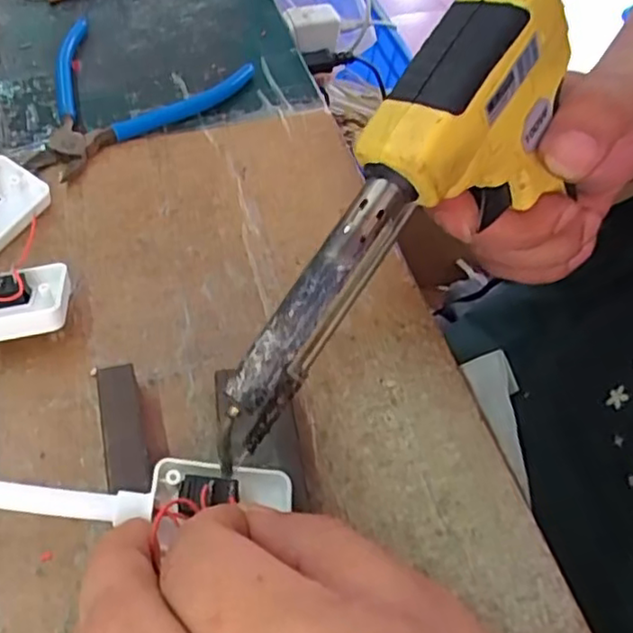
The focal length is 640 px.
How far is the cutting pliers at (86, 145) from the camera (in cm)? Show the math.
Edges: (65, 34), (249, 83)
True span across the view: about 11.8 cm
Span in the image = sqrt((249 - 65)^2 + (83 - 34)^2) = 190 px
Depth = focal length * true span / span in the image = 640 * 11.8 / 190 = 39.7 cm
